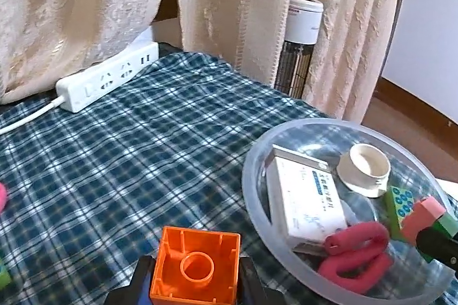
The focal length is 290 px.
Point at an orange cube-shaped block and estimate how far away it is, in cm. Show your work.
Pixel: (194, 280)
Opposite edges: (155, 268), (237, 277)
Apparent span = sqrt((237 - 155)**2 + (277 - 268)**2) = 82 px
True span ~ 3.1 cm
Distance from the camera = focal length * true span / apparent span = 290 * 3.1 / 82 = 11.0 cm
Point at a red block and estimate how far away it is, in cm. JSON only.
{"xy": [427, 210], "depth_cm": 16.7}
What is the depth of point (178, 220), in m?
0.24
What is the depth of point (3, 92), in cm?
33.6
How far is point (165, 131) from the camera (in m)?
0.33
